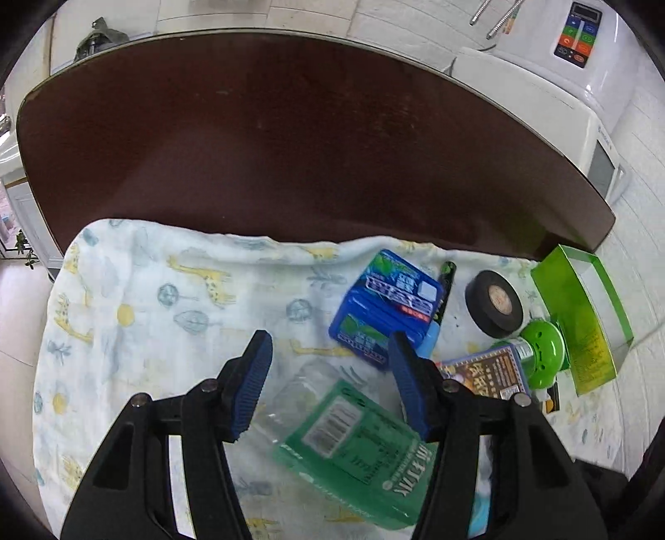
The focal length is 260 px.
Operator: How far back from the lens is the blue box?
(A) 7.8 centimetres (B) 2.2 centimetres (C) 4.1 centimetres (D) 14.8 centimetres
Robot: (D)
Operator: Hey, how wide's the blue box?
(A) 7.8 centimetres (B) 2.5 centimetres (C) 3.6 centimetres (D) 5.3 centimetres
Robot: (D)
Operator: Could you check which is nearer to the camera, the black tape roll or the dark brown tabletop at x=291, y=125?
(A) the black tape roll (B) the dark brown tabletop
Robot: (B)
